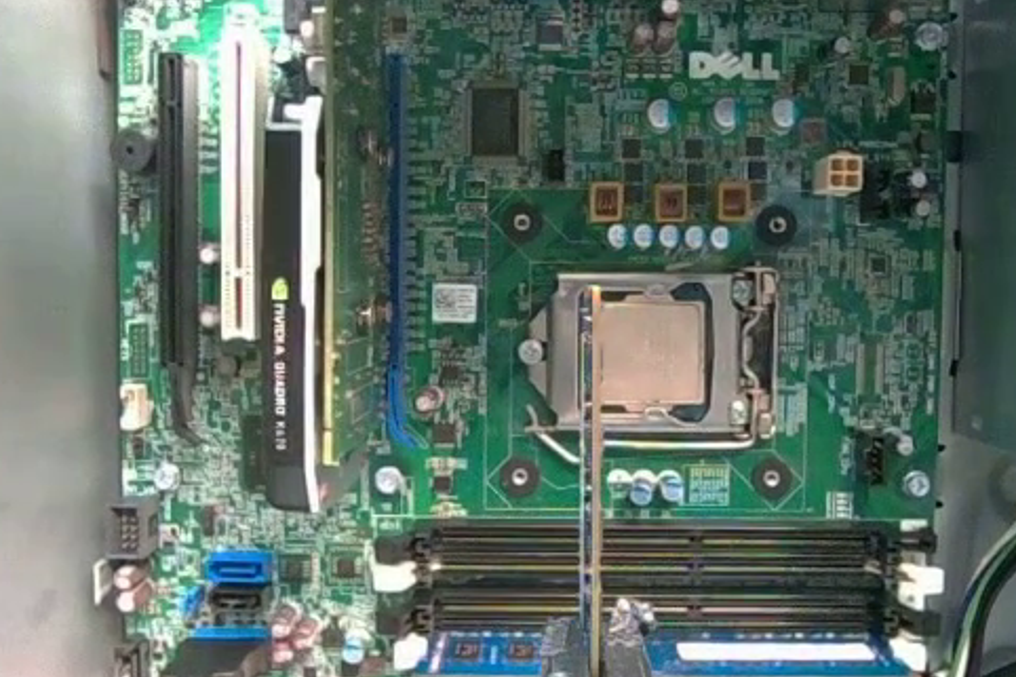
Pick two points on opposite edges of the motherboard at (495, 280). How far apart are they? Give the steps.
Physical span: about 24.3 cm
Edge pixels: (122, 274), (941, 288)
Apparent span = sqrt((941 - 122)^2 + (288 - 274)^2) = 819 px
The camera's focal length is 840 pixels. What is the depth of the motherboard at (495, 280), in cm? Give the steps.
Depth = focal length * physical span / apparent span = 840 * 24.3 / 819 = 24.9 cm
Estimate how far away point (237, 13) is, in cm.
24.3
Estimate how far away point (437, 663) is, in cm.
23.0
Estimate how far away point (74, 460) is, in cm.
22.9
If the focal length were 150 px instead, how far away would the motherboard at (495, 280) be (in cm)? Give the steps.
Depth = focal length * physical span / apparent span = 150 * 24.3 / 819 = 4.5 cm
